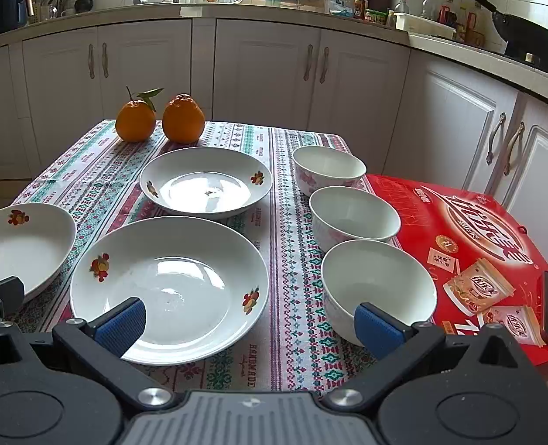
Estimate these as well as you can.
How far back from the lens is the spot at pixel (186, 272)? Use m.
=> Roughly 0.318 metres.
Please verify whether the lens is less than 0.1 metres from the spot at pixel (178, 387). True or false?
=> False.
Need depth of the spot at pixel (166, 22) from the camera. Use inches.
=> The depth is 37.9 inches.
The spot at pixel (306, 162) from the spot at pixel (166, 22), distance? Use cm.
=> approx 89.5 centimetres
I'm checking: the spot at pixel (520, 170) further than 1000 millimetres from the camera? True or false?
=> False.
